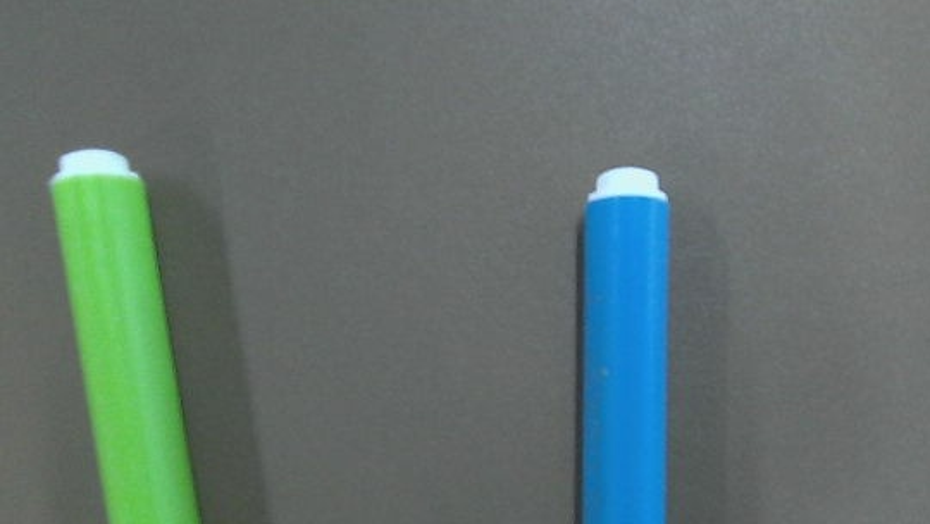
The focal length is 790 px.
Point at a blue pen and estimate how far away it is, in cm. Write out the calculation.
Position in the image: (629, 209)
Opposite edges: (584, 455), (663, 456)
Span in pixels = √((663 - 584)² + (456 - 455)²) = 79 px
Physical span ≈ 1.4 cm
Depth = focal length × physical span / span in pixels = 790 × 1.4 / 79 = 14.0 cm
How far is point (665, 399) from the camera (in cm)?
14.2
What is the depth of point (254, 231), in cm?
15.3
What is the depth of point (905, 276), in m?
0.154
